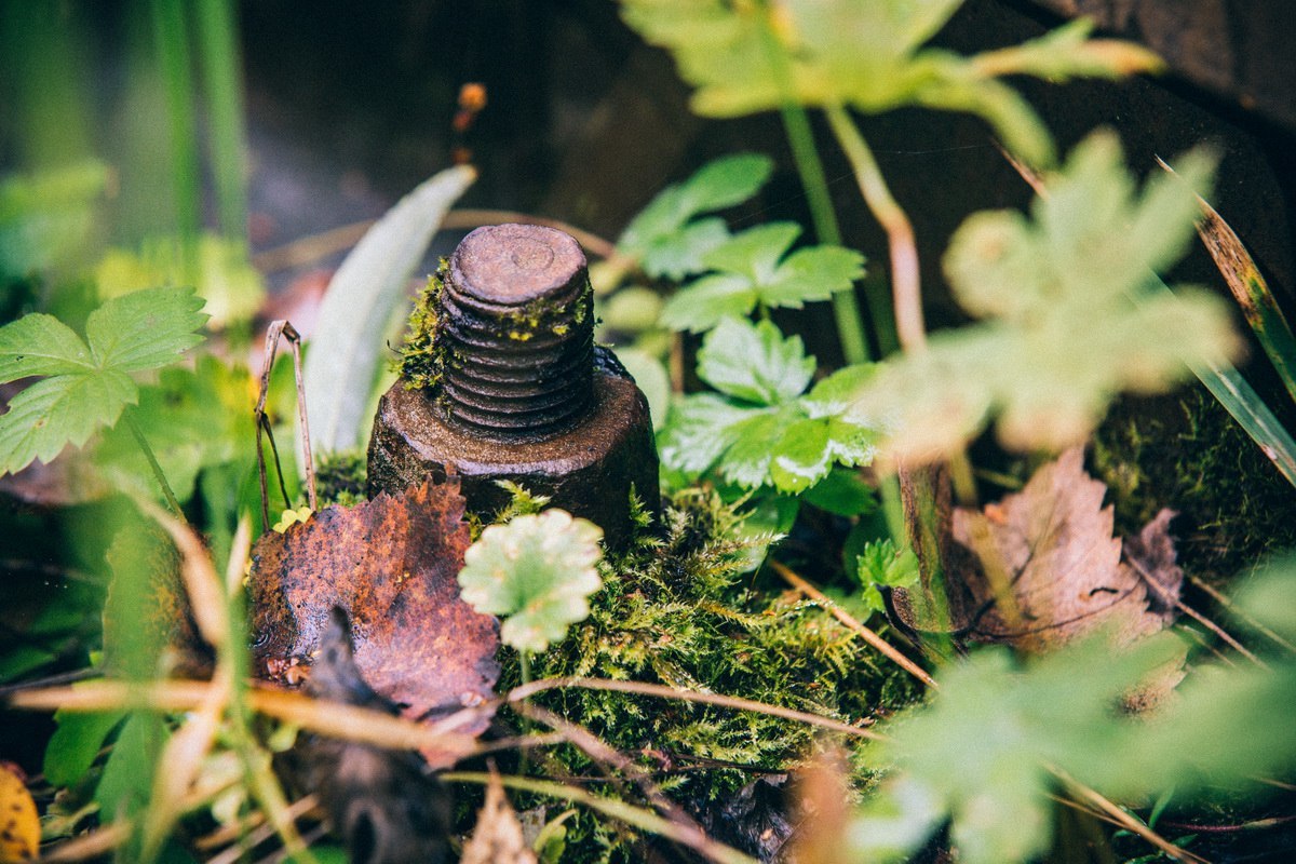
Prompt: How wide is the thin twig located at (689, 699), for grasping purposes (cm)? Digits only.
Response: 0.2

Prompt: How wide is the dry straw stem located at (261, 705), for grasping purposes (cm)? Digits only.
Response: 0.4

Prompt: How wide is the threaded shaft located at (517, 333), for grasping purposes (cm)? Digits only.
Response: 2.7

